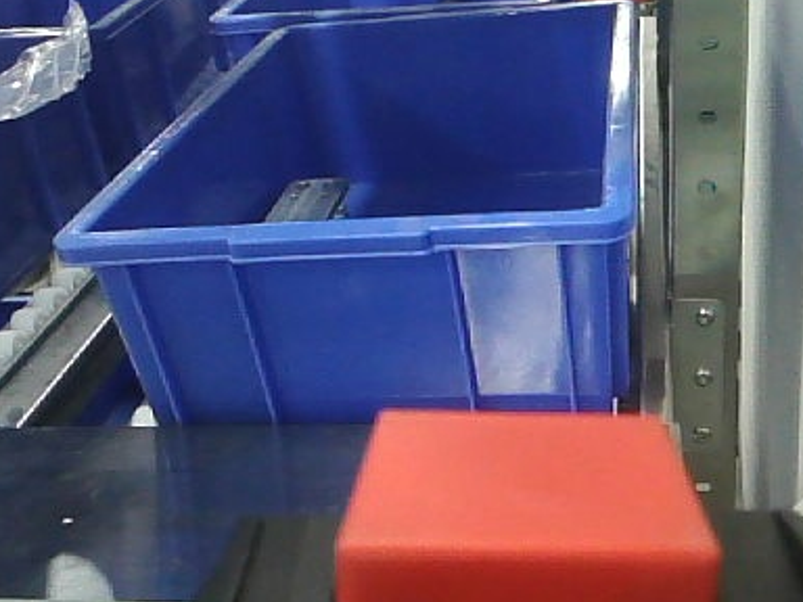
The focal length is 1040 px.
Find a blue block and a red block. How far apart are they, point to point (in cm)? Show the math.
Blue block: at (467, 287), depth: about 61.1 cm
Red block: at (532, 557), depth: about 8.2 cm
Gap across the image: about 4.3 cm
Depth gap = 61.1 - 8.2 = 52.9 cm
Distance = sqrt(gap across the image^2 + depth gap^2) = sqrt(4.3^2 + 52.9^2) = 53.1 cm
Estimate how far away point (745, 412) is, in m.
1.018
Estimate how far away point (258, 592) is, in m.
0.093
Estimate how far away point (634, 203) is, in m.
0.593
